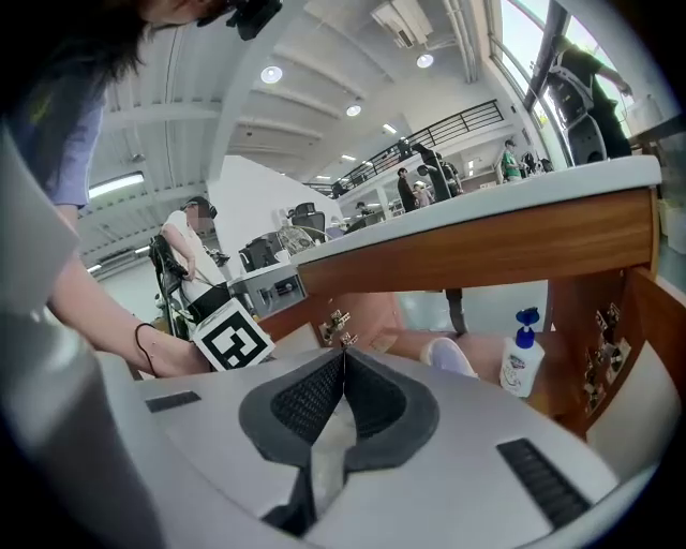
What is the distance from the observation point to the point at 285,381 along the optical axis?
0.203 ft

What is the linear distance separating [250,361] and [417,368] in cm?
15.8

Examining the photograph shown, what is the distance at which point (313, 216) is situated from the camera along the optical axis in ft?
6.830

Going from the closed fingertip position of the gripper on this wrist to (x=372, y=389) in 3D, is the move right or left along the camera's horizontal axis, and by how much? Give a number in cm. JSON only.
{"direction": "right", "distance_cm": 2.1}

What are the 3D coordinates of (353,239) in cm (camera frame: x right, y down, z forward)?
(1.2, -4.4, 24.1)

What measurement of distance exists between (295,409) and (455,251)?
0.616 ft

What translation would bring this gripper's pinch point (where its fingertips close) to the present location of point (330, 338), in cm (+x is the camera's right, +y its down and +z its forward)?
(-2.9, 11.7, 27.2)

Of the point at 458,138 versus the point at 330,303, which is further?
the point at 458,138

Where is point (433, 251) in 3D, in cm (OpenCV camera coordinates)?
(9.9, -2.0, 16.9)

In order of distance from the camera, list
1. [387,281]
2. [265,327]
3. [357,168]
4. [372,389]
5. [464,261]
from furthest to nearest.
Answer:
[357,168], [265,327], [387,281], [464,261], [372,389]

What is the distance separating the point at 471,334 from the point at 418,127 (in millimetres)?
6659

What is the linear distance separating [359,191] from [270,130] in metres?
3.920

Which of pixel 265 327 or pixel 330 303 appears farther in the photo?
pixel 330 303

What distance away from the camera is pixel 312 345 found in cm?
34.2

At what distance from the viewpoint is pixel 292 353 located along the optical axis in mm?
305

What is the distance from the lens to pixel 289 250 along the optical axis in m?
1.348

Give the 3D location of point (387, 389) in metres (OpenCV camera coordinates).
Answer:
(0.020, 0.056, 0.064)

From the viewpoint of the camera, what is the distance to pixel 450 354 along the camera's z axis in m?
0.275

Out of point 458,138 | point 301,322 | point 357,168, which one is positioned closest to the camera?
point 301,322

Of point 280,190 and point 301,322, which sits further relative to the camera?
point 280,190

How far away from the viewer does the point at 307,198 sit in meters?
4.819

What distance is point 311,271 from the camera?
0.343 m

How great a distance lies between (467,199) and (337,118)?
662.6cm

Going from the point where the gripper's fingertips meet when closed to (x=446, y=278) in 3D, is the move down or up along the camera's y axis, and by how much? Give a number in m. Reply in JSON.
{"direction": "up", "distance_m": 0.043}

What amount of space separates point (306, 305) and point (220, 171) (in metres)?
3.171

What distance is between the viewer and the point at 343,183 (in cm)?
645.8

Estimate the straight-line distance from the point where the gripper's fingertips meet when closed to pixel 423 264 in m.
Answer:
0.138
